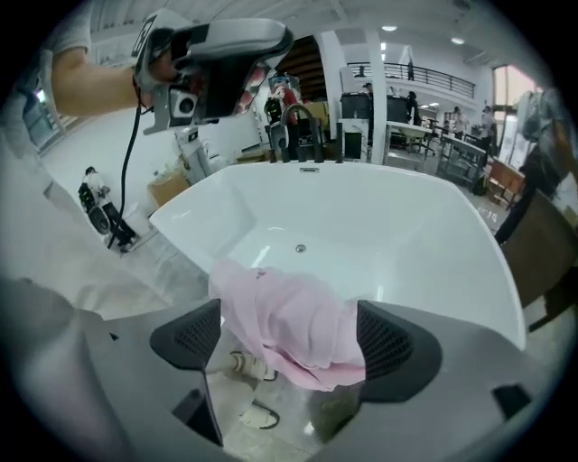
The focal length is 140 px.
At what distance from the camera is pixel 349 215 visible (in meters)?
0.71

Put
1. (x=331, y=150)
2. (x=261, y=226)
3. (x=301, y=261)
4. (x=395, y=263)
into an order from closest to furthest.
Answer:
(x=395, y=263)
(x=301, y=261)
(x=261, y=226)
(x=331, y=150)

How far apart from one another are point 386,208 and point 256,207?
34.19 inches

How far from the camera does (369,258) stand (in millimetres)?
716

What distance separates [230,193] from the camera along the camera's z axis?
1.00 m

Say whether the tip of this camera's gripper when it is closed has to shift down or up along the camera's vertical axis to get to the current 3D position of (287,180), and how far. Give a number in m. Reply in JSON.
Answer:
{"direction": "up", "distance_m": 0.376}

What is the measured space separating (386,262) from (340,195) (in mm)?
457

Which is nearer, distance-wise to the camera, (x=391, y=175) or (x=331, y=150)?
(x=391, y=175)

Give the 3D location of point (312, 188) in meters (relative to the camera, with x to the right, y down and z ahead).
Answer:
(0.151, -0.261, 0.740)

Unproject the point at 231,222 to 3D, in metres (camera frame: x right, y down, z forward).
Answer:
(-0.418, -0.091, 1.017)

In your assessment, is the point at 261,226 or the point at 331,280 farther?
the point at 261,226

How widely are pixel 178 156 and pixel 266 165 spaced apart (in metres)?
2.53

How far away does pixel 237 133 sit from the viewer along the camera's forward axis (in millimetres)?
3488

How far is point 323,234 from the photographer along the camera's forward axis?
873mm

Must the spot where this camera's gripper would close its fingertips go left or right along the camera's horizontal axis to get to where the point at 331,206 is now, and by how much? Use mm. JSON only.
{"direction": "right", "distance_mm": 271}

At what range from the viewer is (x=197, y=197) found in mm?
794

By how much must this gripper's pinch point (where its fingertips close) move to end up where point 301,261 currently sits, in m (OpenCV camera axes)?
(0.107, 0.119, 0.736)

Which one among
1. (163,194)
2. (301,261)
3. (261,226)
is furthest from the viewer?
(163,194)

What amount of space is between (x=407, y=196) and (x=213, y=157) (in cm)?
383.6

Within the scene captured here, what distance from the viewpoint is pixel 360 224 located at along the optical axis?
0.70 metres

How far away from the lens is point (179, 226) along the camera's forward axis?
705mm

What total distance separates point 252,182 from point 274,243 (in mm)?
466

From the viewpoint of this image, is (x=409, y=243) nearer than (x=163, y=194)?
Yes

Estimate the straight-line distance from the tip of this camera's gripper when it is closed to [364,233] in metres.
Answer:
0.76

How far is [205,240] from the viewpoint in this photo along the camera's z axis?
2.801 ft

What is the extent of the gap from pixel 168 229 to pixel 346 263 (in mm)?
1061

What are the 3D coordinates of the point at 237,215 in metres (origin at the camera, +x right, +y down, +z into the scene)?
(-0.386, -0.151, 1.047)
